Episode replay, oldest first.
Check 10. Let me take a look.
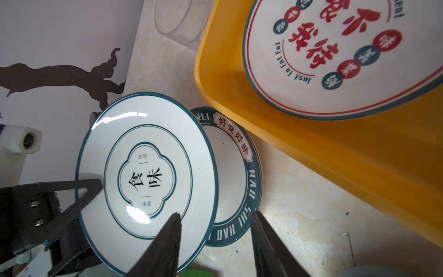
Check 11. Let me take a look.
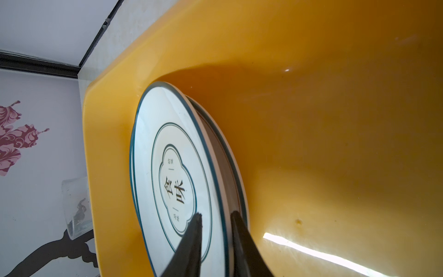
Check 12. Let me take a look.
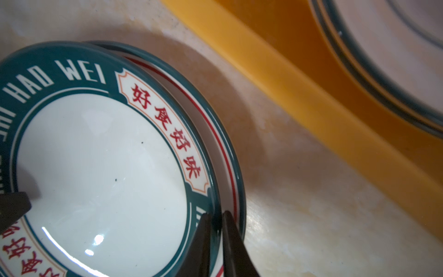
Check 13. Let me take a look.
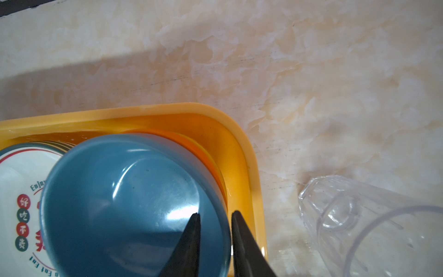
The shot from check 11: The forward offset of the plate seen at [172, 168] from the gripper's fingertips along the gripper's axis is 0.061 m.
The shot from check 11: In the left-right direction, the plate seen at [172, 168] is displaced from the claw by 0.041 m left.
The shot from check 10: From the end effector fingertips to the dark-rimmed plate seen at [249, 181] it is 0.123 m.
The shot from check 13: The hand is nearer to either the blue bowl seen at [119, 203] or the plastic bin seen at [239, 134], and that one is the plastic bin.
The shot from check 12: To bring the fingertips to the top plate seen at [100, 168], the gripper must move 0.086 m left, 0.012 m up and 0.033 m forward.
